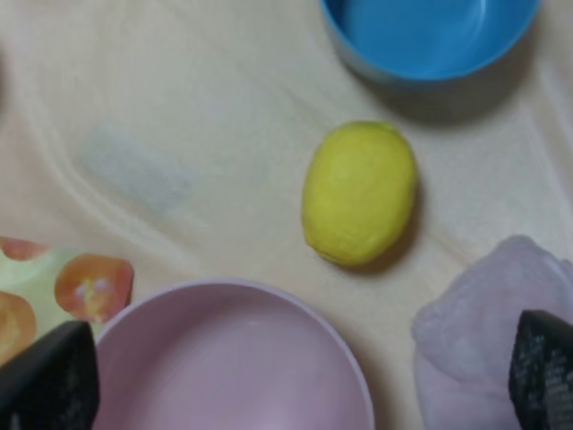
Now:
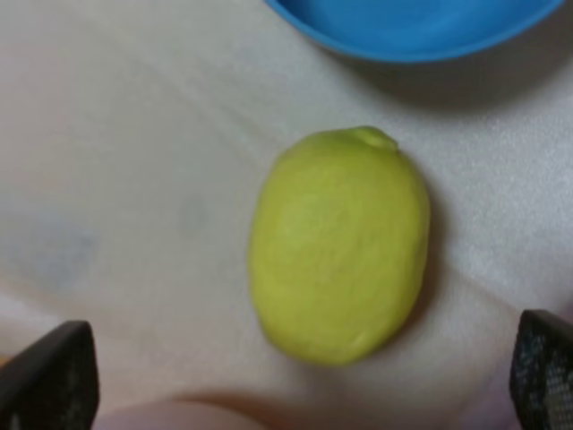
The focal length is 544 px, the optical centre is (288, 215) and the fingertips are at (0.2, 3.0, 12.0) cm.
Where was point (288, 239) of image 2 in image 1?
[336, 174]
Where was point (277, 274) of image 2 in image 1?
[327, 194]
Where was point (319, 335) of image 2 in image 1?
[347, 234]
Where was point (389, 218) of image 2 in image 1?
[395, 166]
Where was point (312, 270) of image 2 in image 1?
[349, 192]
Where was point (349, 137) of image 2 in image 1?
[374, 124]
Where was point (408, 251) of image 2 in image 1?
[405, 187]
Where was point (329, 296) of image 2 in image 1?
[357, 209]
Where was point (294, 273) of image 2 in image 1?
[337, 193]
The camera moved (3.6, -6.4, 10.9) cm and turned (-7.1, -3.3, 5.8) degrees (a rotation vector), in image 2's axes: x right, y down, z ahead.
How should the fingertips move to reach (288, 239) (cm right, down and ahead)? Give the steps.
Same point in image 1: (336, 174)
Lens distortion: small
With the camera's turn undone = (336, 174) rotated by (7.1, 3.3, -5.8) degrees = (361, 98)
Parallax in y = 98 − 239 = -141 px
Pixels from centre = 98 − 215 = -117 px
Depth = (focal length × move down − pixels from centre × move ahead) ÷ parallax = (544 × (-6.4) − (-117) × 10.9) ÷ (-141) = (-3481.6 − (-1275.3)) ÷ (-141) = -2206.3 ÷ (-141) = 15.6 cm
Right of the camera = (x − centre x) × depth ÷ focal length = (288 − 288) × 15.6 ÷ 544 = 0.0 cm
Down from the camera = (y − centre y) × depth ÷ focal length = (239 − 215) × 15.6 ÷ 544 = 0.7 cm
Offset = (right, down, depth) − fingertips = (0.0, 0.7, 15.6) − (0.2, 3.0, 12.0) = (-0.2, -2.3, 3.6) cm
If I closed now, would that point be between the fingertips? no
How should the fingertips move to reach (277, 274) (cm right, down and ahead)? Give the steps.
Same point in image 1: (327, 194)
Lens distortion: small
With the camera's turn undone = (327, 194) rotated by (7.1, 3.3, -5.8) degrees = (354, 120)
Parallax in y = 120 − 274 = -154 px
Pixels from centre = 120 − 215 = -95 px
Depth = (focal length × move down − pixels from centre × move ahead) ÷ parallax = (544 × (-6.4) − (-95) × 10.9) ÷ (-154) = (-3481.6 − (-1035.5)) ÷ (-154) = -2446.1 ÷ (-154) = 15.9 cm
Right of the camera = (x − centre x) × depth ÷ focal length = (277 − 288) × 15.9 ÷ 544 = -0.3 cm
Down from the camera = (y − centre y) × depth ÷ focal length = (274 − 215) × 15.9 ÷ 544 = 1.7 cm
Offset = (right, down, depth) − fingertips = (-0.3, 1.7, 15.9) − (0.2, 3.0, 12.0) = (-0.5, -1.3, 3.9) cm
If I closed now, would that point be between the fingertips? no
